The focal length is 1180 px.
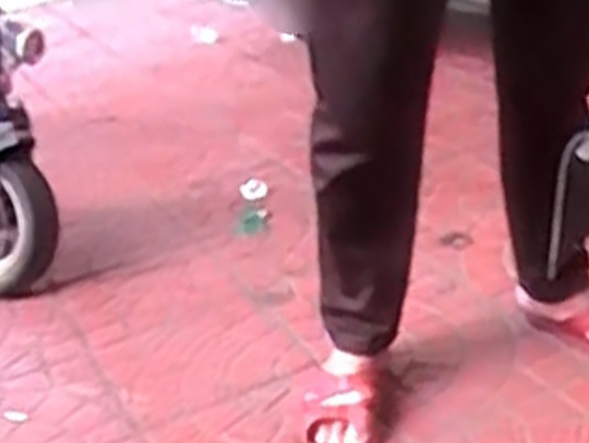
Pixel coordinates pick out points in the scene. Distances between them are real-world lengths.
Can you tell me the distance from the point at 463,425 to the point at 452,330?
0.262 metres

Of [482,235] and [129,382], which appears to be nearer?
[129,382]

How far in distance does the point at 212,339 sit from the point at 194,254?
0.885 ft

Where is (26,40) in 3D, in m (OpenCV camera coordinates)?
(-0.450, -0.304, 1.987)

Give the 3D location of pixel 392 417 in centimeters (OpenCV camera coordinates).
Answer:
(11.5, 22.8, 136.5)

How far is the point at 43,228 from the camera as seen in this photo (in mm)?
1960

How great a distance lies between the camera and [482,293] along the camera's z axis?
5.427 feet

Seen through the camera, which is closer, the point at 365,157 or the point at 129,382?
the point at 365,157

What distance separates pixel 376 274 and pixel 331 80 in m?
0.254

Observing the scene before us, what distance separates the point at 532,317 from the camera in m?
1.481

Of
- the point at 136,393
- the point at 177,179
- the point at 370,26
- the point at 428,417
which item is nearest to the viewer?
the point at 370,26

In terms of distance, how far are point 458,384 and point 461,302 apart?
0.233 m

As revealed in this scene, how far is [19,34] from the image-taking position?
2010 mm

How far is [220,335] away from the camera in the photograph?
1.674 meters

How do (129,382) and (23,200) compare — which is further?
(23,200)

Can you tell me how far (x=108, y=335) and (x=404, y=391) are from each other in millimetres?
499

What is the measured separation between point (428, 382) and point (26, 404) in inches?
21.64

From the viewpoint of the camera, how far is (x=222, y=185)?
223.7 centimetres

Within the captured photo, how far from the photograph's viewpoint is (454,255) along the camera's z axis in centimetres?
175.9

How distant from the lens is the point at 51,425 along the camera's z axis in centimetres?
150.0

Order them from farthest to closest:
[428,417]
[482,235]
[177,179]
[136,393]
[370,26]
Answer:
[177,179] → [482,235] → [136,393] → [428,417] → [370,26]

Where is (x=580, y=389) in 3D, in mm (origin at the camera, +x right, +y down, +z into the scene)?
(329, 193, 1348)

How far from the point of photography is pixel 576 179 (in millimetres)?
786
